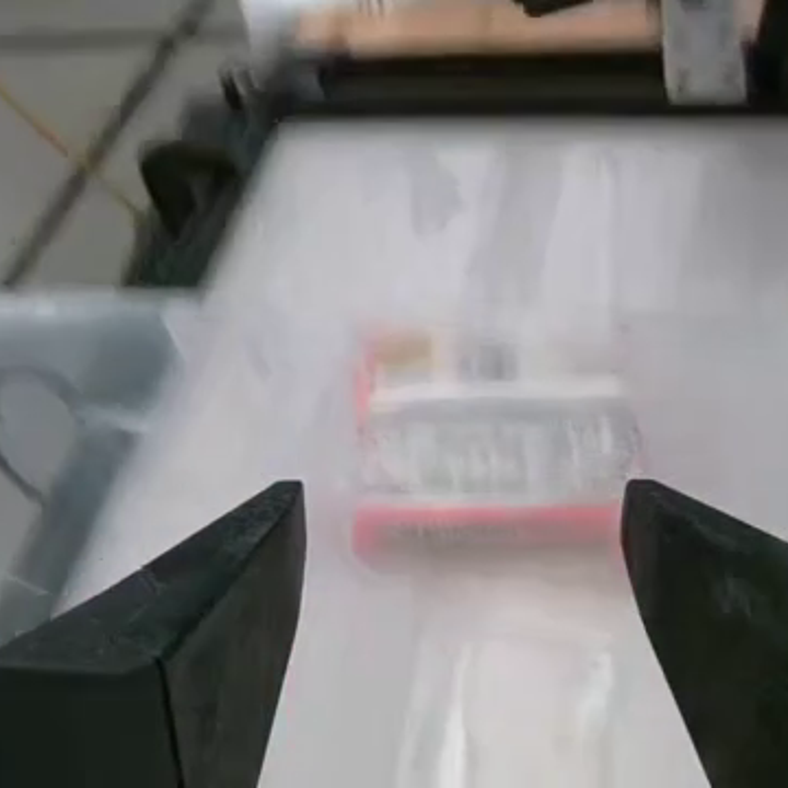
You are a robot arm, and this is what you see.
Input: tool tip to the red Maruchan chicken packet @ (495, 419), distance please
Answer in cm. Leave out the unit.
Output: 24.3
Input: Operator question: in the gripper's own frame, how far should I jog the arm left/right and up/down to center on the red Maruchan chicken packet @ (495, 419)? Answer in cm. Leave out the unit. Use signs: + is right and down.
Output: [3.3, 7.2]
